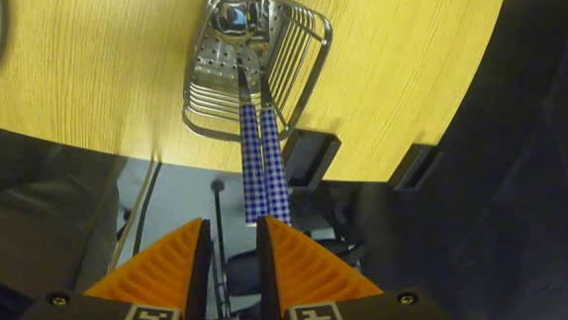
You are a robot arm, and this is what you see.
Guess how far the point at x=188, y=302 is from the lens. roughly 3.5 inches
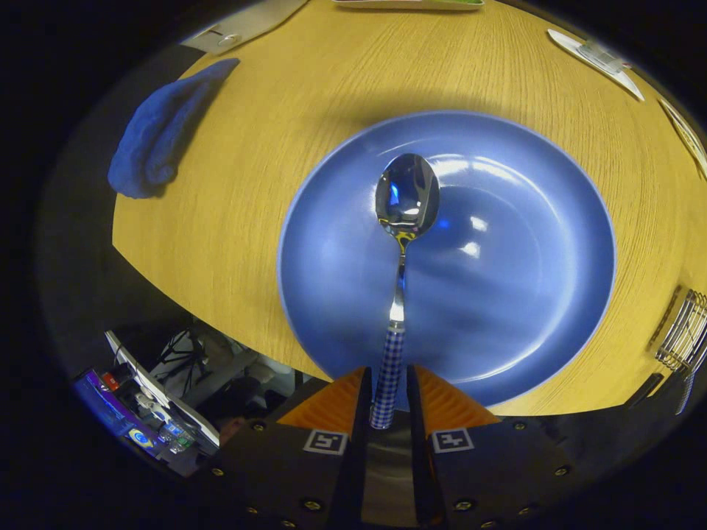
Guess how far the point at x=597, y=312 is from the lens. roughly 3.5 inches
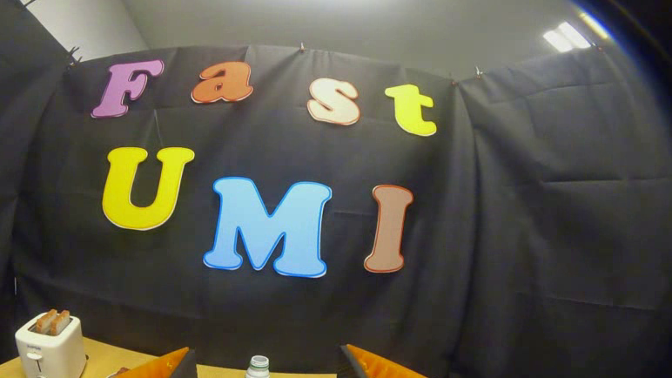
Guess how far the point at x=114, y=70 is from the lens. roughly 31.0 inches
